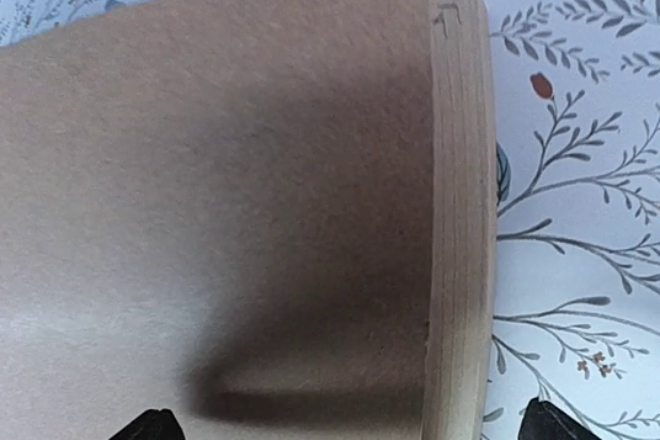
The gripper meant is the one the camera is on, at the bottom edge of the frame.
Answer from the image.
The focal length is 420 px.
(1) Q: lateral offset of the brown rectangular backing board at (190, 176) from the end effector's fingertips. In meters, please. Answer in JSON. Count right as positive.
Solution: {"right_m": -0.038}
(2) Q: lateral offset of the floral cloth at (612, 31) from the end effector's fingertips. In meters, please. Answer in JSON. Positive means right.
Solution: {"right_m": 0.092}
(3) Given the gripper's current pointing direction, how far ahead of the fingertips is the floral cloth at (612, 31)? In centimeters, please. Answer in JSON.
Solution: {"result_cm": 6.8}
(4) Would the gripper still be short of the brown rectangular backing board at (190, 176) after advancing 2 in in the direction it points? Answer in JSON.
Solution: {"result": false}
